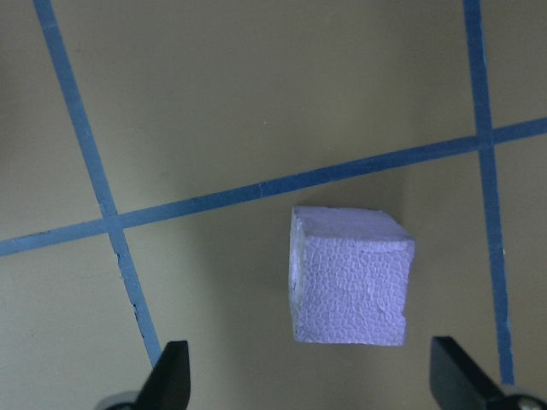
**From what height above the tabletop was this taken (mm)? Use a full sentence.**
The camera is 247 mm above the tabletop.

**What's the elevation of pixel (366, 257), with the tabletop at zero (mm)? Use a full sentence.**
Measured up from the tabletop, pixel (366, 257) is at 64 mm.

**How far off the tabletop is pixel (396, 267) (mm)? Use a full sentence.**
Measured up from the tabletop, pixel (396, 267) is at 65 mm.

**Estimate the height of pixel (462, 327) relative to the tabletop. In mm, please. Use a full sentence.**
Relative to the tabletop, the height of pixel (462, 327) is 0 mm.

